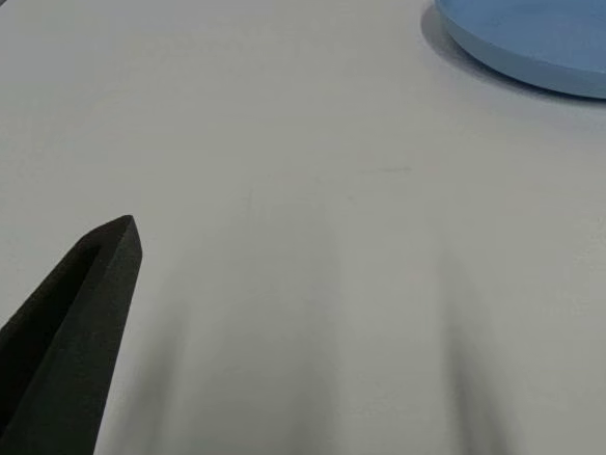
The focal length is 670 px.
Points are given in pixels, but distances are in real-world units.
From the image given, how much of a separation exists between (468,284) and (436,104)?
0.146 m

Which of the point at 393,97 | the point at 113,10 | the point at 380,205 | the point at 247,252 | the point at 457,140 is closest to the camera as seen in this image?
the point at 247,252

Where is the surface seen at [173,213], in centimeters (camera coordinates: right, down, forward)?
(-5.6, -0.6, 30.2)

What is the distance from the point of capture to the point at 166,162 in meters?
0.334

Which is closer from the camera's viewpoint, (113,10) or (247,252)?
(247,252)

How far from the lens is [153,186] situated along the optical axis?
319mm

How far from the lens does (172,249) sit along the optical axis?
282 millimetres

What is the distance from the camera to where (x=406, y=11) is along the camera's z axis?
48.2cm

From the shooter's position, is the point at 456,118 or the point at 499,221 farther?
the point at 456,118

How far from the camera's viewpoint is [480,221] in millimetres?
293

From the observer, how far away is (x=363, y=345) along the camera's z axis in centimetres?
23.9

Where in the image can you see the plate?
(597,25)

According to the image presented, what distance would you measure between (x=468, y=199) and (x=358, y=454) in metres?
0.144

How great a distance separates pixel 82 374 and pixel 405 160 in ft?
0.842

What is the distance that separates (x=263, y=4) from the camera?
1.619ft

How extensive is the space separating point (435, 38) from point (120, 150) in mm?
223

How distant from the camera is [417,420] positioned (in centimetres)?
21.3

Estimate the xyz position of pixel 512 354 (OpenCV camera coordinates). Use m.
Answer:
(0.075, 0.045, 0.233)
